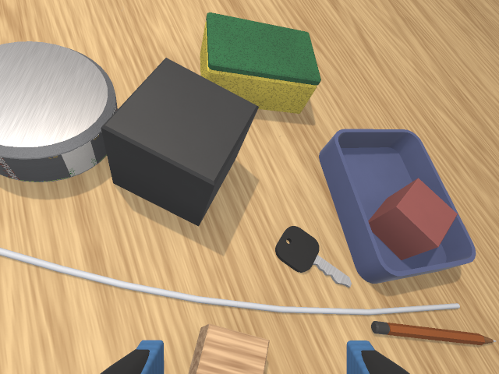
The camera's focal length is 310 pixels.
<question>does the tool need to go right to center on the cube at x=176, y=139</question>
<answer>No</answer>
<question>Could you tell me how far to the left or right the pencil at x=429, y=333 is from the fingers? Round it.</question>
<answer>Right: 11 centimetres</answer>
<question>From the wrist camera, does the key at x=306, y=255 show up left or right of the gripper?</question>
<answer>Right</answer>
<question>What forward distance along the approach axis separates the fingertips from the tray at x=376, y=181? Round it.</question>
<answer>16 centimetres</answer>
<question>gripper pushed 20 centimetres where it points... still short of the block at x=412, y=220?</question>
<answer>No</answer>
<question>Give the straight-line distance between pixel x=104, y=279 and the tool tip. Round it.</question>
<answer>10 centimetres</answer>
